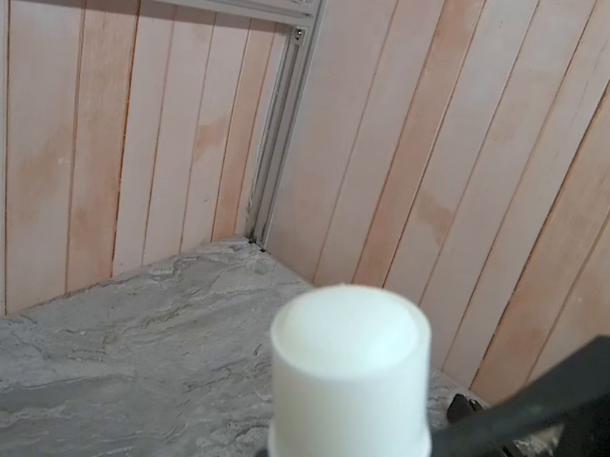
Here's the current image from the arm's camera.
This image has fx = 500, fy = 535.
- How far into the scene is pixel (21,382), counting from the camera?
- Roughly 543 millimetres.
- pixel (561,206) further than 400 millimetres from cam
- Yes.
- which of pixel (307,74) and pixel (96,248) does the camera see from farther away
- Pixel (307,74).
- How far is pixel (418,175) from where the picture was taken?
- Roughly 758 millimetres.
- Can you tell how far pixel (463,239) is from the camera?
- Roughly 737 millimetres.
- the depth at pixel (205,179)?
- Roughly 807 millimetres.
